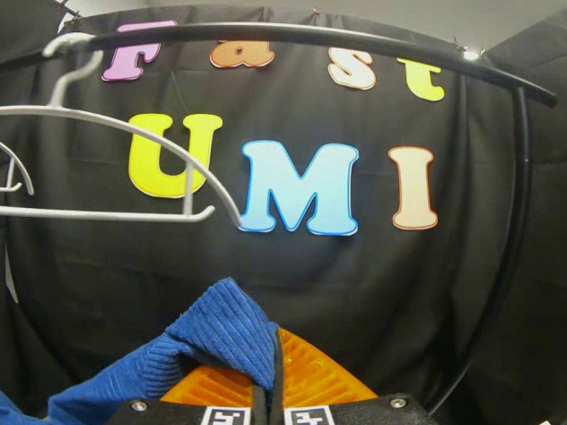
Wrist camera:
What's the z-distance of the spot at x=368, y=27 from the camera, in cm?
92

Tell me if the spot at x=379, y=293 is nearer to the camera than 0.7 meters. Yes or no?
no

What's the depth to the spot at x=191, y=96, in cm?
85

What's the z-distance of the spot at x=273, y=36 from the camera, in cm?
18

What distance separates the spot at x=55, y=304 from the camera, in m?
0.68

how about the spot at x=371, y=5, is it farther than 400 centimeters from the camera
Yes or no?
no

